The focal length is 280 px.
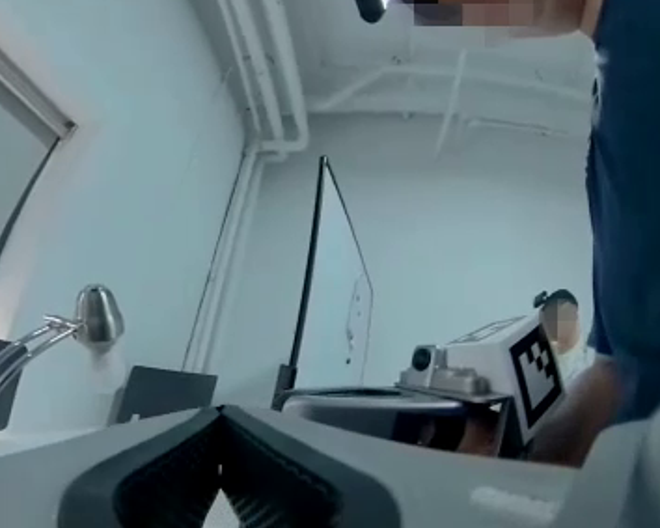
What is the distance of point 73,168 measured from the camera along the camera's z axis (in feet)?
1.966

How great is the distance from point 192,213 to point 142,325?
0.668 m

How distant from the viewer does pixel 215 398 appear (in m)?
1.513

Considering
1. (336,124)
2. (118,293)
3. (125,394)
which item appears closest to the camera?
(125,394)

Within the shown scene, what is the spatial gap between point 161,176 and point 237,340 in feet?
3.619

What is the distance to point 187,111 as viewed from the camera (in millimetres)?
1222

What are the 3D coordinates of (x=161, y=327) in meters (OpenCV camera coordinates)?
(-0.780, 0.310, 1.142)

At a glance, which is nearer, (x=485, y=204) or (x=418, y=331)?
(x=418, y=331)

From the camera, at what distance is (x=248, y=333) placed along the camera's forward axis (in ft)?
5.614

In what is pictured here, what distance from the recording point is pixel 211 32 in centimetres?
136.0

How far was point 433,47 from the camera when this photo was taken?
6.965 feet

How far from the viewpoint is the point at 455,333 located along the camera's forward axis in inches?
73.55

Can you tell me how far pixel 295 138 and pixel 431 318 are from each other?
159.6 cm

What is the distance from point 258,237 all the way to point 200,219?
589 mm

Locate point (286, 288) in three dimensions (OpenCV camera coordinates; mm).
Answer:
(-283, 161, 1860)

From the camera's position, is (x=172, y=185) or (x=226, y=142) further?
(x=226, y=142)

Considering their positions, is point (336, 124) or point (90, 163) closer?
point (90, 163)

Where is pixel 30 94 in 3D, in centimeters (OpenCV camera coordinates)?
(-88.8, -58.5, 47.8)

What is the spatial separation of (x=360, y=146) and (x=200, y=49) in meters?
1.542

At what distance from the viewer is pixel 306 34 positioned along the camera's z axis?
2026mm

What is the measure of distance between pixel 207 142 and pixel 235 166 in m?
0.430

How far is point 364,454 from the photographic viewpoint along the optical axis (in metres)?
0.074

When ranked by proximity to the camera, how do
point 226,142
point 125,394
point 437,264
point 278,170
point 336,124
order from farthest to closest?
point 336,124 > point 278,170 > point 437,264 > point 226,142 > point 125,394
